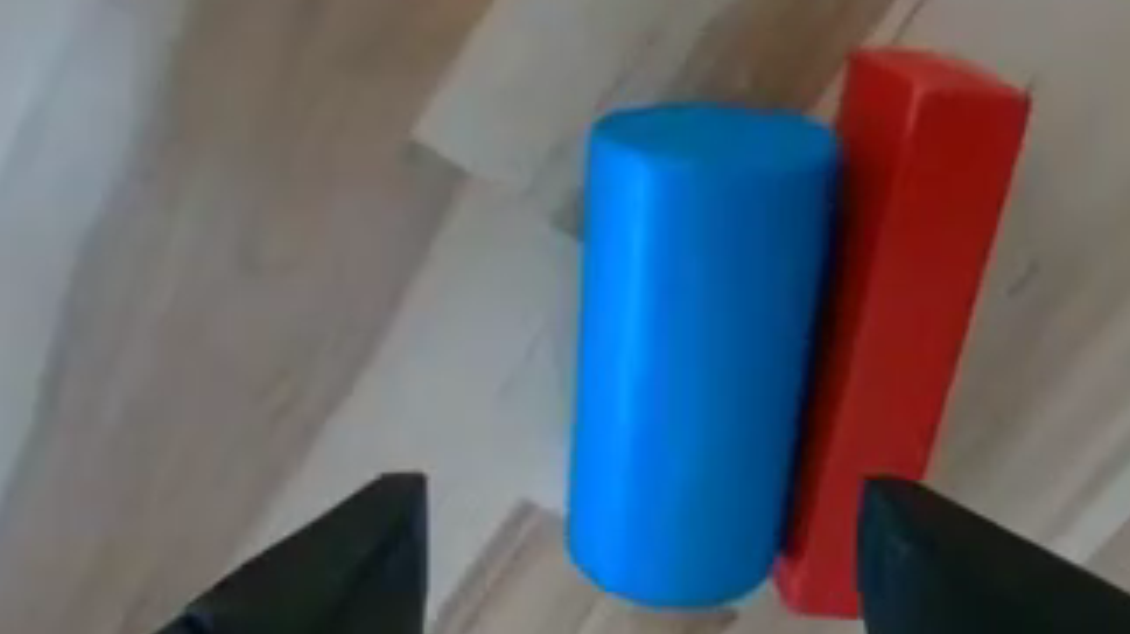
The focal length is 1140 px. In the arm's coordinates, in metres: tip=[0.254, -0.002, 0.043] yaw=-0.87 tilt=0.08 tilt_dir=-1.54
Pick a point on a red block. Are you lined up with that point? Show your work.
Red block: at (935, 117)
Where the gripper would land: (619, 375)
Error right in the image ≈ 0.036 m
Error up in the image ≈ 0.032 m
Image right, in the arm's axes = (cos(yaw), sin(yaw)) = (cos(-0.87), sin(-0.87)) = (0.645, -0.764)
Image up, in the arm's axes = (-sin(yaw), cos(yaw)) = (0.764, 0.645)
Move = error right * image right + error up * image up = 0.036 * (0.645, -0.764) + 0.032 * (0.764, 0.645) = (0.048, -0.007) m
Goal = tip + move = (0.254, -0.002) + (0.048, -0.007) = (0.302, -0.009) m
Distance to move = sqrt(0.048^2 + (-0.007)^2) = 0.049 m
Lined up (within 0.02 m)? 0.049 >= 0.02, so no
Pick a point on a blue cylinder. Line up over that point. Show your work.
Blue cylinder: at (708, 201)
Where the gripper would land: (619, 375)
Error right in the image ≈ 0.010 m
Error up in the image ≈ 0.023 m
Image right, in the arm's axes = (cos(yaw), sin(yaw)) = (cos(-0.87), sin(-0.87)) = (0.645, -0.764)
Image up, in the arm's axes = (-sin(yaw), cos(yaw)) = (0.764, 0.645)
Move = error right * image right + error up * image up = 0.010 * (0.645, -0.764) + 0.023 * (0.764, 0.645) = (0.024, 0.007) m
Goal = tip + move = (0.254, -0.002) + (0.024, 0.007) = (0.278, 0.005) m
Distance to move = sqrt(0.024^2 + 0.007^2) = 0.025 m
Lined up already (within 0.02 m)? 0.025 >= 0.02, so no
